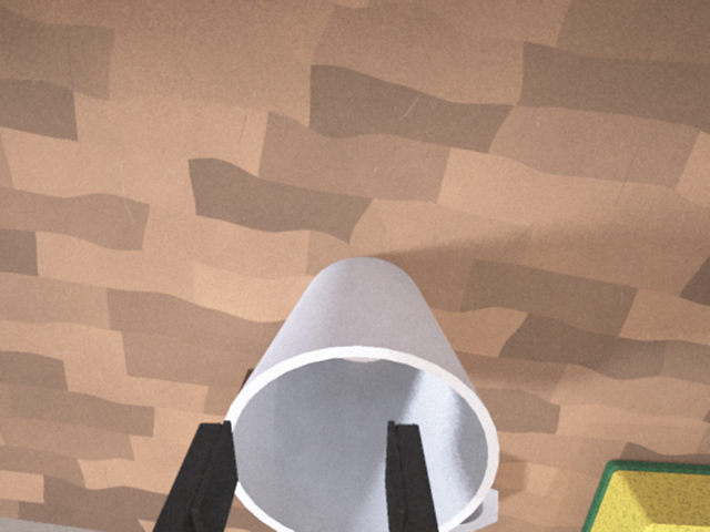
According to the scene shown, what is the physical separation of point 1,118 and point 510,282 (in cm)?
22.0

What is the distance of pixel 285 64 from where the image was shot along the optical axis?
16.5cm

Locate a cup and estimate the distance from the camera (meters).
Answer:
(348, 403), 0.192 meters

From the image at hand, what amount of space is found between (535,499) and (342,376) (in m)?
0.145

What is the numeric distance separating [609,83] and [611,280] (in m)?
0.083

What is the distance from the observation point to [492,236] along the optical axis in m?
0.190

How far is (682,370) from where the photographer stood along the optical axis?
0.215 meters

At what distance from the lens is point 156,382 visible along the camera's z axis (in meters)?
0.228

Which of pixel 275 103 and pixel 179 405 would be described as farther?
pixel 179 405

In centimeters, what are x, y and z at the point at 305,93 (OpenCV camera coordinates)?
(-1.9, -6.5, 16.9)

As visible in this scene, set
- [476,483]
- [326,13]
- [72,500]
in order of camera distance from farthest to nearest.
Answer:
[72,500] → [326,13] → [476,483]

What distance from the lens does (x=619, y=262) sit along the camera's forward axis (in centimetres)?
19.3

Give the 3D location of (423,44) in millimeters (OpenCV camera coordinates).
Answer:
(25, -80, 161)

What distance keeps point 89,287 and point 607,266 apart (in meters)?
0.234

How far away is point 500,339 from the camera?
21.1 centimetres

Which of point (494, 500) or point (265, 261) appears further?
point (494, 500)

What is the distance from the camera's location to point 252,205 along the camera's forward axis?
0.617ft

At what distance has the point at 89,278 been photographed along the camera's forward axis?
20.5cm
